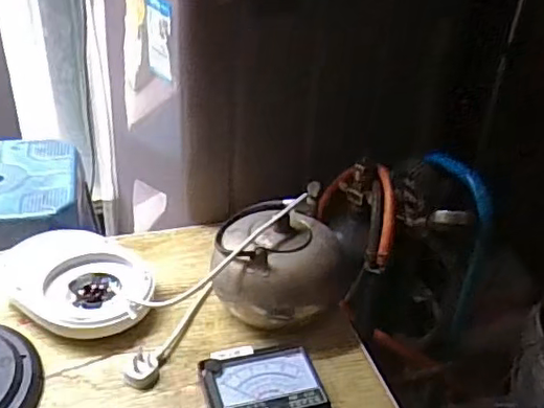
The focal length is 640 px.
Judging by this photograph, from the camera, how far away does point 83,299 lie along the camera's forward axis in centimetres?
78.3

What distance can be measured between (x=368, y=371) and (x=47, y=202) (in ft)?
1.908

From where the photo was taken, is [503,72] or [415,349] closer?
[415,349]

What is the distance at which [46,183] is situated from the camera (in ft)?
3.435

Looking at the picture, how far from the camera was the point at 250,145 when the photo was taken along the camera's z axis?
931 millimetres

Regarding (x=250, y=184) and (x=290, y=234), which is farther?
(x=250, y=184)

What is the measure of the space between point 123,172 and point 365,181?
21.88 inches

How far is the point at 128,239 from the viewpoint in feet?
3.059

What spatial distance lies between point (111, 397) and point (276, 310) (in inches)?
8.17

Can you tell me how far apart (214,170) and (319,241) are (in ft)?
0.804

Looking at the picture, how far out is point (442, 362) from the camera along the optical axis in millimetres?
971

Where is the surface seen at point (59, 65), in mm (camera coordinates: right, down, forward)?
(-475, -307, 1446)

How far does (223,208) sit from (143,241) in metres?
0.131

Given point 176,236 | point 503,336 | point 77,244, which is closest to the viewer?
point 77,244

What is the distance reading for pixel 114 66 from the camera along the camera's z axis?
3.855 ft

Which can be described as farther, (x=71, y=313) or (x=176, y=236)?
(x=176, y=236)

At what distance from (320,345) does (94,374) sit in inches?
10.34

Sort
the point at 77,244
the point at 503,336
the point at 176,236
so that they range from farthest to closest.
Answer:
1. the point at 503,336
2. the point at 176,236
3. the point at 77,244

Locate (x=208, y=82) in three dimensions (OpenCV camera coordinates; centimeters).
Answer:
(-8.4, -16.1, 86.3)

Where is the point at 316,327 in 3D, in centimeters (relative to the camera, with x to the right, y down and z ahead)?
(5.4, 15.1, 76.0)

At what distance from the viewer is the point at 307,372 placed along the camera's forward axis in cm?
66.3

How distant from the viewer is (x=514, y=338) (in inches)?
39.76

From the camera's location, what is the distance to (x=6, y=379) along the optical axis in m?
0.670
